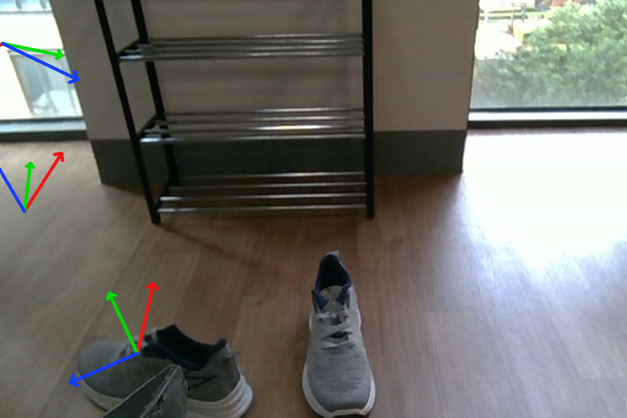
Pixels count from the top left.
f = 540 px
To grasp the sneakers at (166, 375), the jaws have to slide left.
